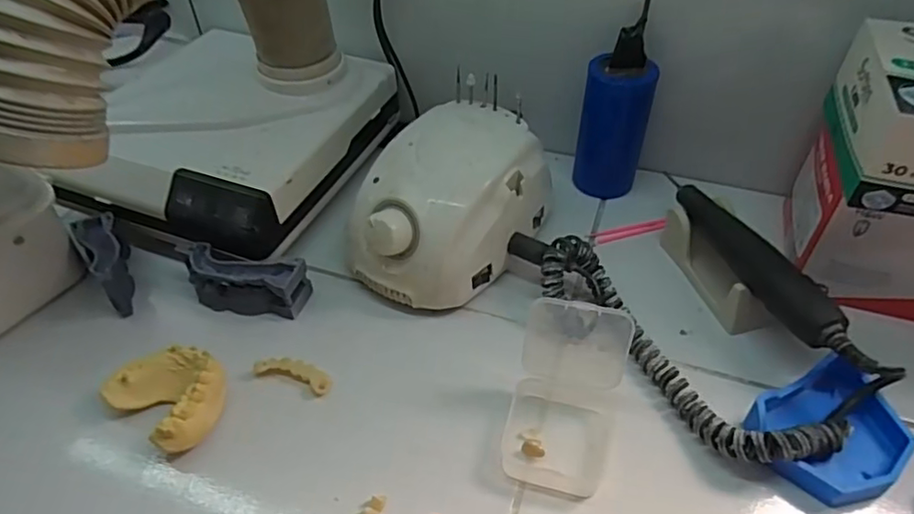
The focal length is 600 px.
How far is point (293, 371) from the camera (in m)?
0.362
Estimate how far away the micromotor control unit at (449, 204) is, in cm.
41.7
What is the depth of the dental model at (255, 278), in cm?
40.5
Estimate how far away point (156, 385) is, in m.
0.336
